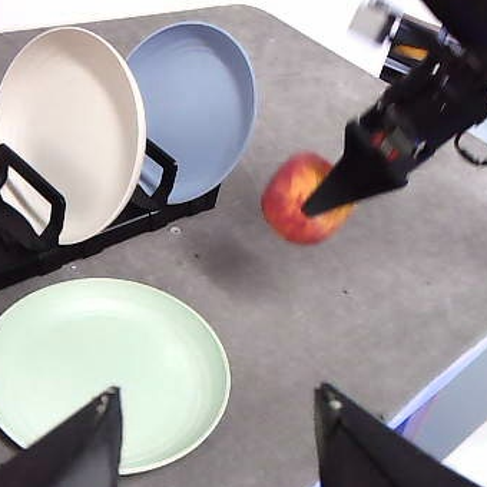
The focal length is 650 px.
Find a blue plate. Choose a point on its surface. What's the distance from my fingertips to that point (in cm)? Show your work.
Where the fingertips would meet: at (219, 407), depth ≈ 13.3 cm
Blue plate: at (195, 102), depth ≈ 72.0 cm
Forward = object depth − fingertip depth = 72.0 − 13.3 = 58.7 cm
Right of the fingertips ≈ -2.7 cm
Down from the fingertips ≈ -21.9 cm
Total distance = √(forward² + right² + down²) = √(58.7² + (-2.7)² + (-21.9)²) = 62.7 cm
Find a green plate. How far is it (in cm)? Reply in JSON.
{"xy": [103, 373], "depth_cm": 54.6}
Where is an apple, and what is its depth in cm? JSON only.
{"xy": [300, 196], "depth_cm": 55.6}
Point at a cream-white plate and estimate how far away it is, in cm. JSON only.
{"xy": [66, 125], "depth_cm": 64.6}
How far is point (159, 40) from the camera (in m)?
0.73
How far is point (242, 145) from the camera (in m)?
0.67
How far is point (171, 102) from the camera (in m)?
0.73
